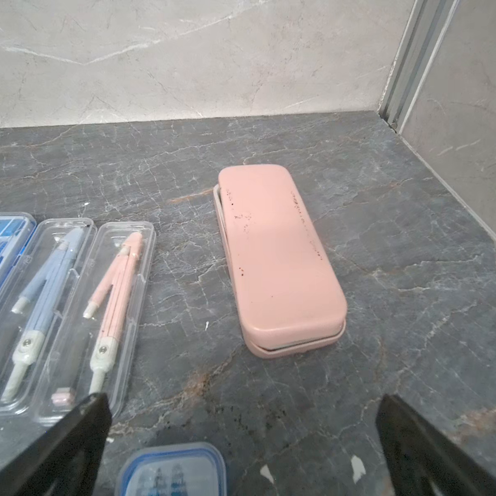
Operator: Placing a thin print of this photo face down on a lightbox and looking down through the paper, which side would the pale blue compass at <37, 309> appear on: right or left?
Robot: right
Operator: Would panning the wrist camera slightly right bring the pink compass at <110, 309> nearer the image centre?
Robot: no
